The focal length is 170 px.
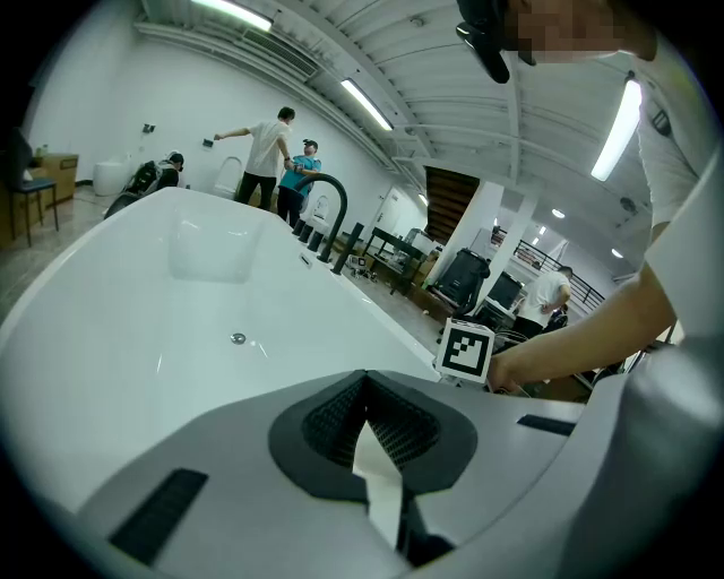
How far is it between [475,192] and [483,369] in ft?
13.289

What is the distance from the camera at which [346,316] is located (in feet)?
1.676

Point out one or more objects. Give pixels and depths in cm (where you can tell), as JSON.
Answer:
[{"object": "black faucet", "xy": [342, 209], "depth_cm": 57.4}, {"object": "tub", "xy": [170, 329]}]

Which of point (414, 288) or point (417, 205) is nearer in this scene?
point (414, 288)

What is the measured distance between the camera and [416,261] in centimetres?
319.6

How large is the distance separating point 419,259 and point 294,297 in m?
2.520

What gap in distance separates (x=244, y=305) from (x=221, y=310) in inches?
5.37

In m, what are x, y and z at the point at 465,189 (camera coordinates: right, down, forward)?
(2.346, -2.395, 3.355)

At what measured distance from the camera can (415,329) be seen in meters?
2.182

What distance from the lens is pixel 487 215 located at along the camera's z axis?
365.1 cm

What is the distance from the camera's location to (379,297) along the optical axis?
8.343 ft

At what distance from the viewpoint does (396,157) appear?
374.3 centimetres

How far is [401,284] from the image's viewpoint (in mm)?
3299

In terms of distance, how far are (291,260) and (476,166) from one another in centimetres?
399.4

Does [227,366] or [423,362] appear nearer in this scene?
[423,362]

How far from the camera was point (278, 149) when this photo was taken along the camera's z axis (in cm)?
167.5

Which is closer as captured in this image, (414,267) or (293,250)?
(293,250)

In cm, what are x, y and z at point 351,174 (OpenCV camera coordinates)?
(-36.6, -307.7, 401.7)
